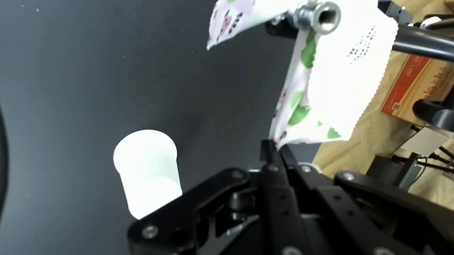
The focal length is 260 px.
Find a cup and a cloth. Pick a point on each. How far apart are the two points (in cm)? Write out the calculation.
Cup: at (148, 173), depth ~ 30.3 cm
Cloth: at (341, 81), depth ~ 14.0 cm
Offset in the image plane ~ 17.2 cm
Depth offset = 30.3 - 14.0 = 16.3 cm
Total distance = sqrt(offset in the image plane**2 + depth offset**2) = sqrt(17.2**2 + 16.3**2) = 23.7 cm
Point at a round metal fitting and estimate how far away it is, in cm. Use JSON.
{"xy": [324, 17], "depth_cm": 12.5}
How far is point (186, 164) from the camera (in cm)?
42.2
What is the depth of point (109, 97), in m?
0.34
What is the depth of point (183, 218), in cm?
9.1
